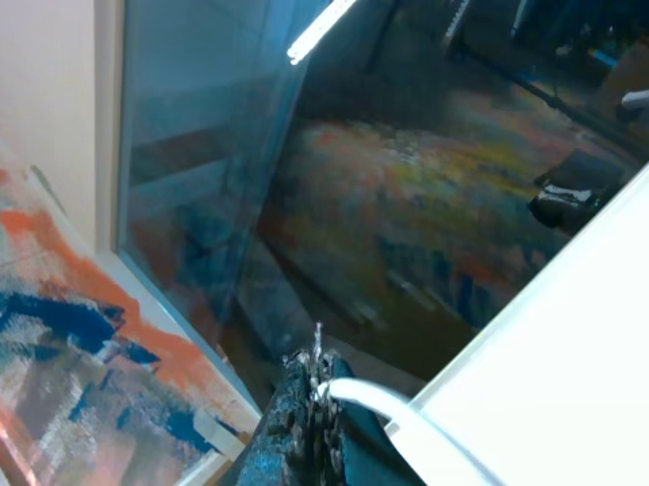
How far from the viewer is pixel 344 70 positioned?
2.723 metres

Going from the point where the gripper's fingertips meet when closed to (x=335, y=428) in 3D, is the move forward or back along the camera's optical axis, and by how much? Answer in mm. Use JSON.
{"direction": "back", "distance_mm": 24}

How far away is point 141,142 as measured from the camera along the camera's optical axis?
1.149 meters

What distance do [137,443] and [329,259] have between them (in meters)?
0.897

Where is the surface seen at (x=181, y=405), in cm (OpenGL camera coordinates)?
(-36.1, -41.2, -109.7)

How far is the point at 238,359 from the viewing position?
3.918 ft

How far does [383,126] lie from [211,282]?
1.647 m

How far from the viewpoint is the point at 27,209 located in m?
1.378

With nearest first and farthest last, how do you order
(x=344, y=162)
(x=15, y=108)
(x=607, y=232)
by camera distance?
(x=607, y=232)
(x=15, y=108)
(x=344, y=162)

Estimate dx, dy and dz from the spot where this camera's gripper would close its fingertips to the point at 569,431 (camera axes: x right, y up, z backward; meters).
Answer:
(0.313, -0.204, -0.467)

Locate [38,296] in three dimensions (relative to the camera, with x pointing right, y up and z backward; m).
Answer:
(-0.792, -0.148, -1.180)

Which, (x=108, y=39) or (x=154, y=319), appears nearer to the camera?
(x=108, y=39)

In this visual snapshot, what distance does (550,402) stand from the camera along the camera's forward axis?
1.848 feet

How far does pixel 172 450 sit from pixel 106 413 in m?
0.181

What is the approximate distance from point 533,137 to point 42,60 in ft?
7.962

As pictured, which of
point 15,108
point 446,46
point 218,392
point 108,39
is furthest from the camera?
point 446,46

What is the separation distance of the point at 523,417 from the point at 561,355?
12.0cm

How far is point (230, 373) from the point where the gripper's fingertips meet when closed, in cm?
117.6

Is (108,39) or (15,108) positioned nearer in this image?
(108,39)

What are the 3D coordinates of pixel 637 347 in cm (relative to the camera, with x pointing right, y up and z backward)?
(33.4, -11.2, -47.7)

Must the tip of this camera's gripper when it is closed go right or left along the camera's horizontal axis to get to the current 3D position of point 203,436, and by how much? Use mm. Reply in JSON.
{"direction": "left", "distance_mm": 292}

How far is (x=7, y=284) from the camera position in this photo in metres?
1.172

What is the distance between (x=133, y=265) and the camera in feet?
4.454

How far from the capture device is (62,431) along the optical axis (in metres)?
0.968

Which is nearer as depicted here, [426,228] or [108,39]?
[108,39]

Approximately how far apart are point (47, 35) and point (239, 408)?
1051 mm

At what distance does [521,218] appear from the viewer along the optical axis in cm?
237.9
